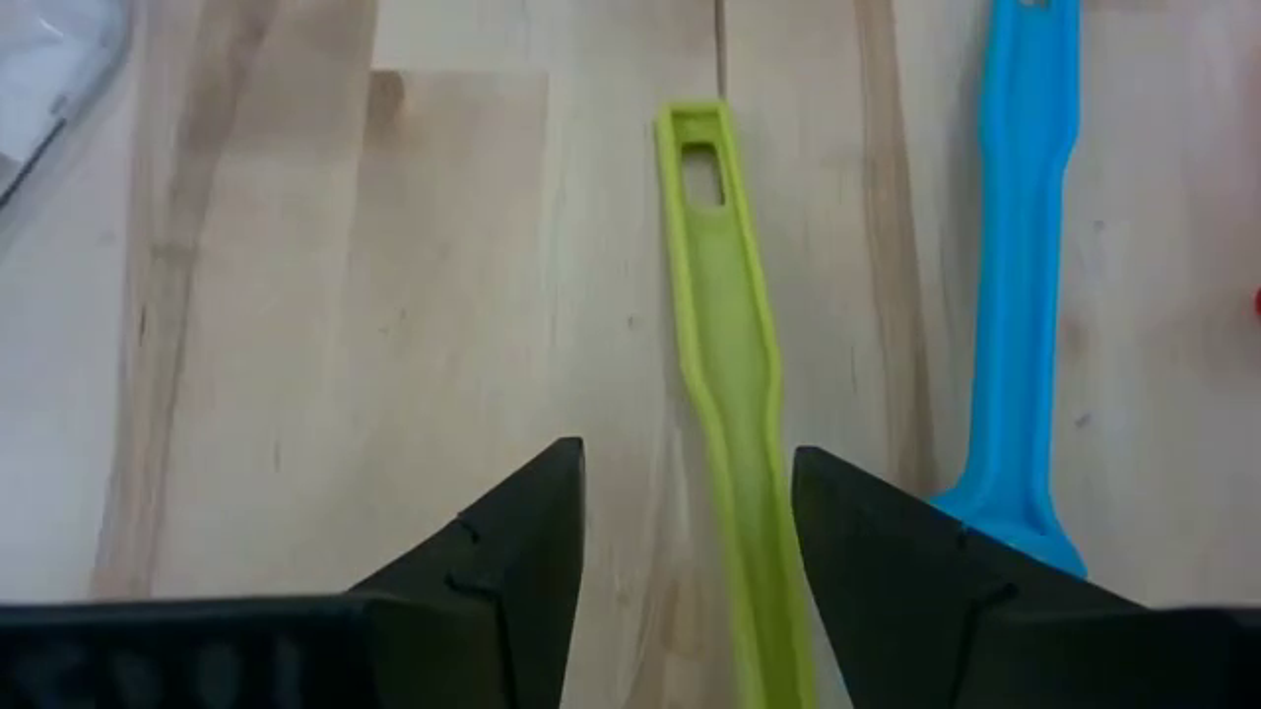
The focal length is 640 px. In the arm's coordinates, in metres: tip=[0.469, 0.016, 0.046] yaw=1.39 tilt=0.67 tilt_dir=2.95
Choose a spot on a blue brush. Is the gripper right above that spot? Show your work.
Blue brush: pixel (1025, 257)
Where the gripper would land: (683, 492)
Gap right in the image ≈ 0.073 m
Gap up in the image ≈ 0.048 m
Image right, in the arm's axes = (cos(yaw), sin(yaw)) = (cos(1.39), sin(1.39)) = (0.180, 0.984)
Image up, in the arm's axes = (-sin(yaw), cos(yaw)) = (-0.984, 0.180)
Move = gap right * image right + gap up * image up = 0.073 * (0.180, 0.984) + 0.048 * (-0.984, 0.180) = (-0.034, 0.080) m
New position = tip + move = (0.469, 0.016) + (-0.034, 0.080) = (0.435, 0.096) m
Distance to move = sqrt((-0.034)^2 + 0.080^2) = 0.087 m
Lined up (within 0.02 m)? 0.087 >= 0.02, so no
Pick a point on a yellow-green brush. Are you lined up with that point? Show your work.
Yellow-green brush: pixel (720, 337)
Where the gripper would land: (683, 492)
Gap right in the image ≈ 0.008 m
Gap up in the image ≈ 0.032 m
Image right, in the arm's axes = (cos(yaw), sin(yaw)) = (cos(1.39), sin(1.39)) = (0.180, 0.984)
Image up, in the arm's axes = (-sin(yaw), cos(yaw)) = (-0.984, 0.180)
Move = gap right * image right + gap up * image up = 0.008 * (0.180, 0.984) + 0.032 * (-0.984, 0.180) = (-0.030, 0.014) m
New position = tip + move = (0.469, 0.016) + (-0.030, 0.014) = (0.439, 0.030) m
Distance to move = sqrt((-0.030)^2 + 0.014^2) = 0.033 m
Lined up (within 0.02 m)? 0.033 >= 0.02, so no
